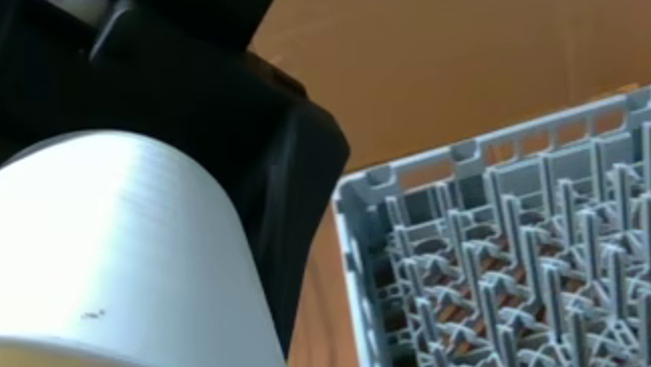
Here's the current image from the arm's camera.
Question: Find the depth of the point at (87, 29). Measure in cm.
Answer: 16.7

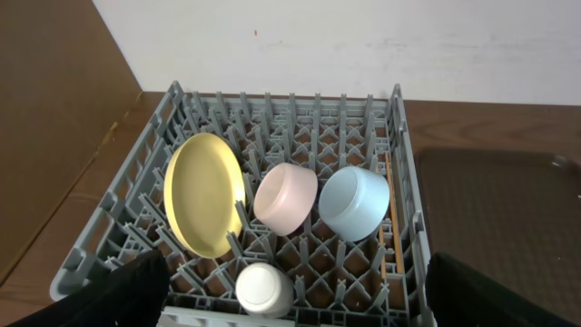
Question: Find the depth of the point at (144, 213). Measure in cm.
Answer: 53.7

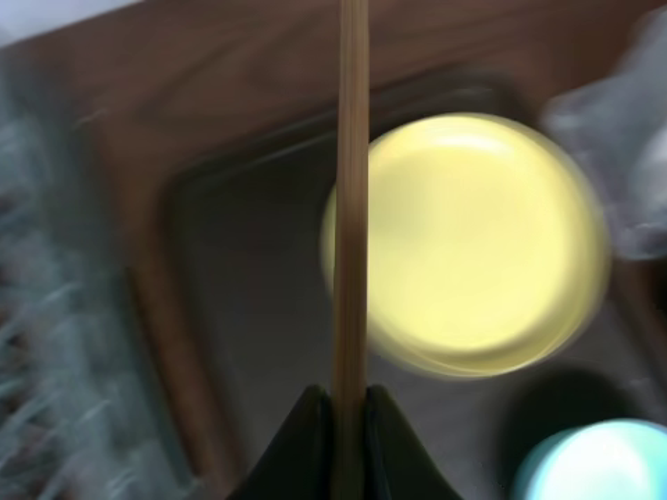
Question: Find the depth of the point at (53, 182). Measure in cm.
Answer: 28.0

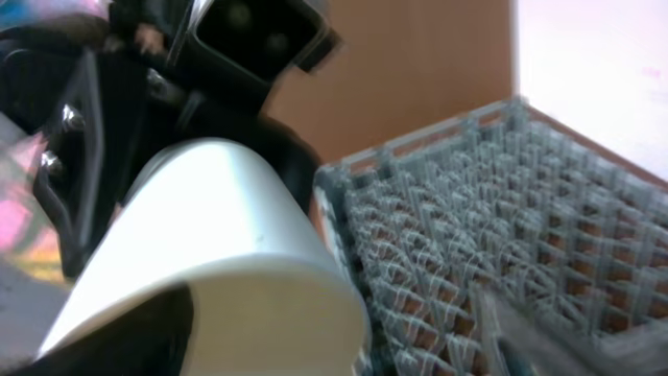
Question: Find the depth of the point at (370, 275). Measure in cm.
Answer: 56.2

